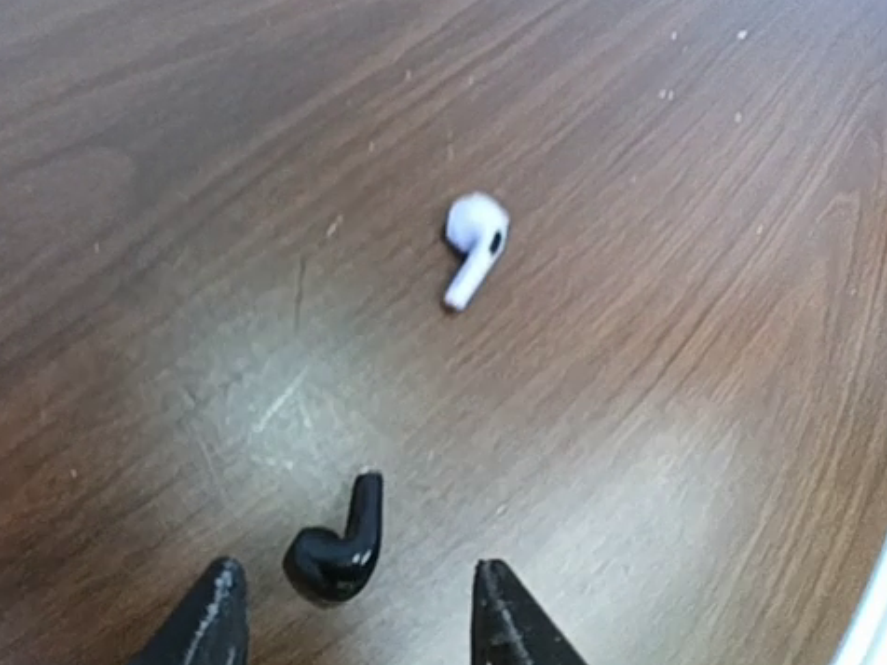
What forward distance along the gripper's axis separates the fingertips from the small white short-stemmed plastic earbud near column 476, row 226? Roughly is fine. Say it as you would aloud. ten centimetres
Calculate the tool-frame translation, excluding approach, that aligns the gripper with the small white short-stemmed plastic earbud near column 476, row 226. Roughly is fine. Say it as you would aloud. right three centimetres; up three centimetres
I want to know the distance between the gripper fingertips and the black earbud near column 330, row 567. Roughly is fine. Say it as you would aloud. four centimetres
